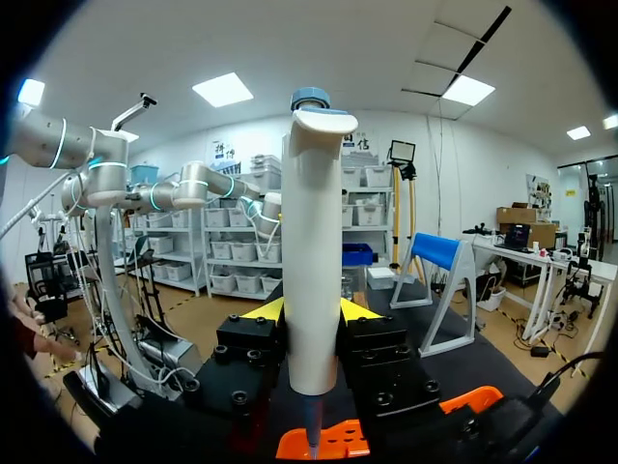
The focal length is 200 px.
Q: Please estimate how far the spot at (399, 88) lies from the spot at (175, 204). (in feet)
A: Somewhere around 8.5 ft.
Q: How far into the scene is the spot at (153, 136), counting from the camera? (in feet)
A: About 8.6 ft from the camera.
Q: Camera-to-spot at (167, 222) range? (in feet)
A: Roughly 8.6 ft.
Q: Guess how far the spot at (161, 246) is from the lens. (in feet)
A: Somewhere near 8.5 ft.
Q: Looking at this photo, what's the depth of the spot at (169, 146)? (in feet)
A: 9.9 ft, roughly.
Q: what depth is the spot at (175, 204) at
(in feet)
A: It's 2.2 ft away.
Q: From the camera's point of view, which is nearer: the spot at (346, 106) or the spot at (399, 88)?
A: The closer one is the spot at (399, 88).
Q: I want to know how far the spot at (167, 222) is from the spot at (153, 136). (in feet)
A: Somewhere around 5.7 ft.
